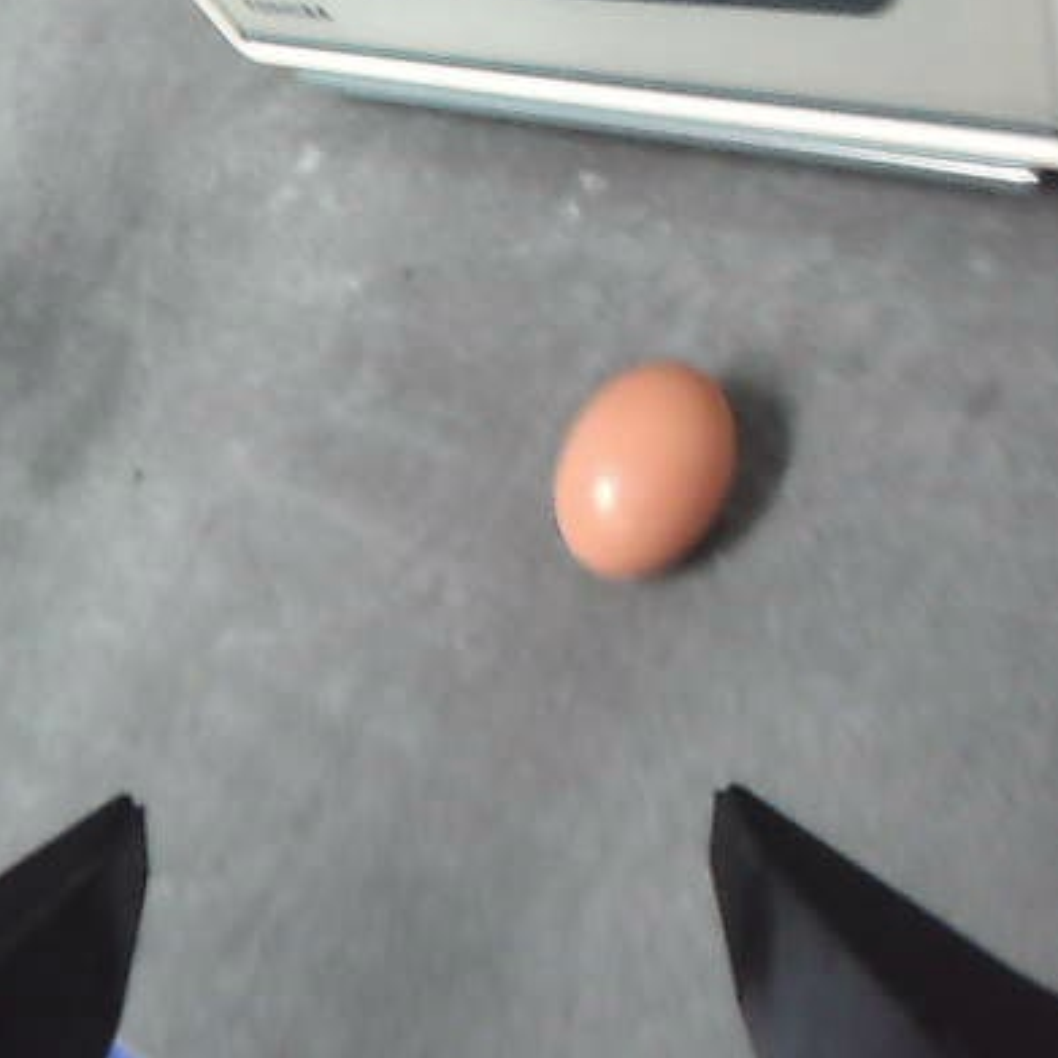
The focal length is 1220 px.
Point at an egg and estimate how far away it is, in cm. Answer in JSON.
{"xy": [648, 466], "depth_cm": 30.5}
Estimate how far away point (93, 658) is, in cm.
42.1
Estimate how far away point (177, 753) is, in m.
0.388
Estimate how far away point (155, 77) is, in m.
0.539
